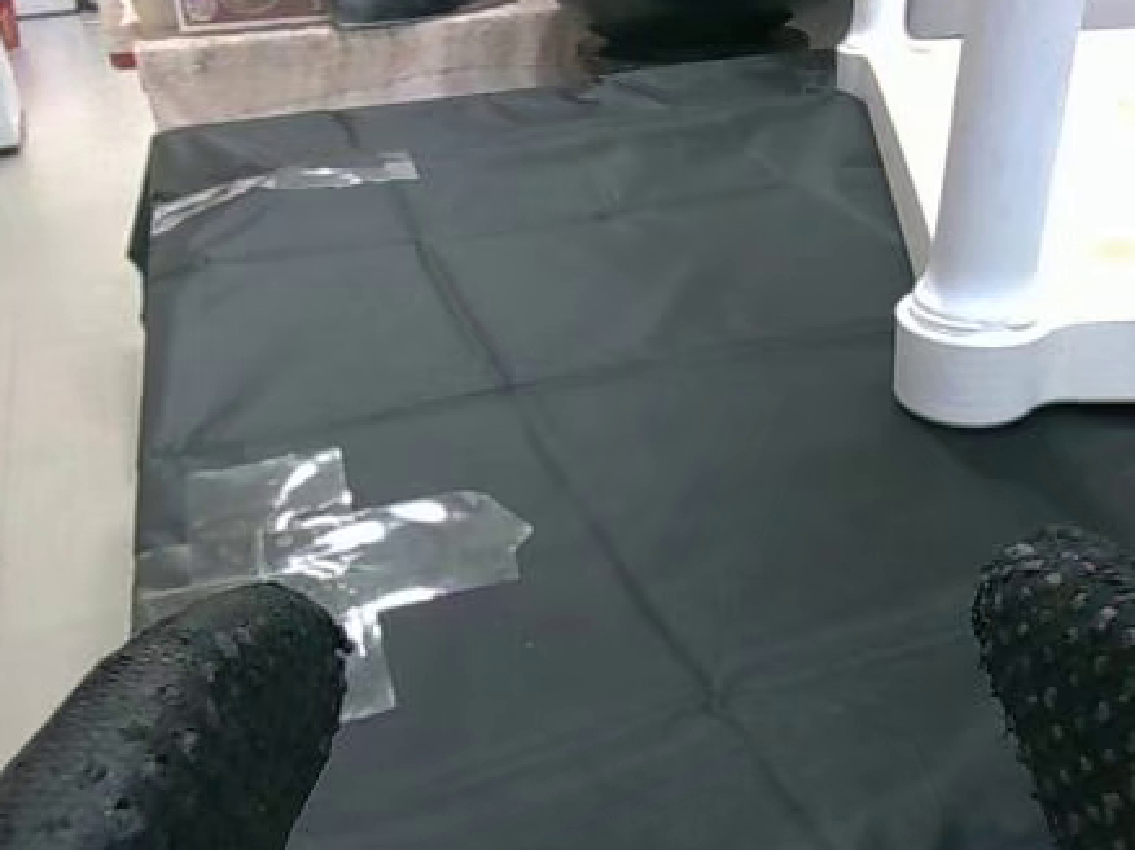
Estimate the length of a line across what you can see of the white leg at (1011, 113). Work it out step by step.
Real size ~ 3.3 cm
Edge pixels: (953, 103), (1061, 122)
Apparent size = sqrt((1061 - 953)**2 + (122 - 103)**2) = 110 px
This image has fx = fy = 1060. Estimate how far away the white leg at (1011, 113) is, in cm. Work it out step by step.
Distance from the camera = focal length * real size / apparent size = 1060 * 3.3 / 110 = 31.8 cm
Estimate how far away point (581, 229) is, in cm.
54.5
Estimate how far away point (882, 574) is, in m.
0.293
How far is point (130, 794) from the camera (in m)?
0.065
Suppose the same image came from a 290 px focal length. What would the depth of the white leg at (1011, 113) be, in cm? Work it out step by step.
Distance from the camera = focal length * real size / apparent size = 290 * 3.3 / 110 = 8.7 cm
